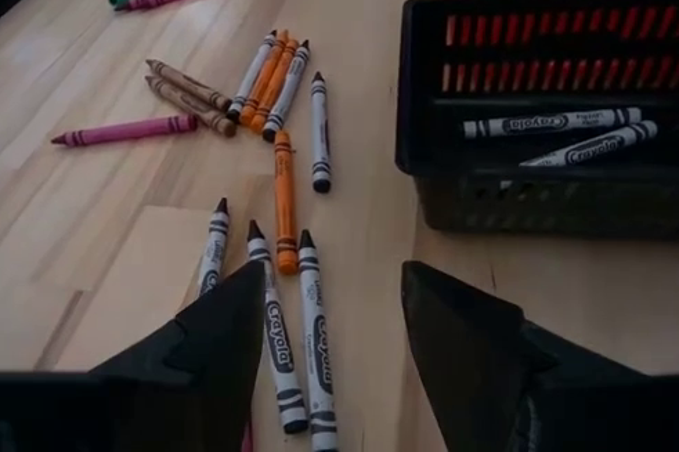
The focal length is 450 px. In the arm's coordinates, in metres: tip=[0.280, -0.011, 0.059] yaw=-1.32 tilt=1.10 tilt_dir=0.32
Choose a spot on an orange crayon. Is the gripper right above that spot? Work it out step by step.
Orange crayon: pixel (286, 239)
Going straight down, the gripper lands at: (354, 387)
Error right in the picture: about -0.024 m
Error up in the picture: about 0.062 m
Picture right, in the arm's axes = (cos(yaw), sin(yaw)) = (cos(-1.32), sin(-1.32)) = (0.248, -0.969)
Picture up, in the arm's axes = (-sin(yaw), cos(yaw)) = (0.969, 0.248)
Move = error right * picture right + error up * picture up = -0.024 * (0.248, -0.969) + 0.062 * (0.969, 0.248) = (0.054, 0.039) m
Target = tip + move = (0.280, -0.011) + (0.054, 0.039) = (0.334, 0.028) m
Distance to move = sqrt(0.054^2 + 0.039^2) = 0.067 m
Lined up (within 0.02 m)? 0.067 >= 0.02, so no
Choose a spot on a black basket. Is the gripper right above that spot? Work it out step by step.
Black basket: pixel (513, 53)
Going straight down, the gripper lands at: (354, 387)
Error right in the picture: about 0.090 m
Error up in the picture: about 0.141 m
Picture right, in the arm's axes = (cos(yaw), sin(yaw)) = (cos(-1.32), sin(-1.32)) = (0.248, -0.969)
Picture up, in the arm's axes = (-sin(yaw), cos(yaw)) = (0.969, 0.248)
Move = error right * picture right + error up * picture up = 0.090 * (0.248, -0.969) + 0.141 * (0.969, 0.248) = (0.159, -0.052) m
Target = tip + move = (0.280, -0.011) + (0.159, -0.052) = (0.439, -0.063) m
Distance to move = sqrt(0.159^2 + (-0.052)^2) = 0.167 m
Lined up (within 0.02 m)? 0.167 >= 0.02, so no
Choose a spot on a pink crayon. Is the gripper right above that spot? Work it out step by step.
Pink crayon: pixel (176, 125)
Going straight down, the gripper lands at: (354, 387)
Error right in the picture: about -0.090 m
Error up in the picture: about 0.150 m
Picture right, in the arm's axes = (cos(yaw), sin(yaw)) = (cos(-1.32), sin(-1.32)) = (0.248, -0.969)
Picture up, in the arm's axes = (-sin(yaw), cos(yaw)) = (0.969, 0.248)
Move = error right * picture right + error up * picture up = -0.090 * (0.248, -0.969) + 0.150 * (0.969, 0.248) = (0.123, 0.124) m
Target = tip + move = (0.280, -0.011) + (0.123, 0.124) = (0.403, 0.113) m
Distance to move = sqrt(0.123^2 + 0.124^2) = 0.175 m
Lined up (within 0.02 m)? 0.175 >= 0.02, so no
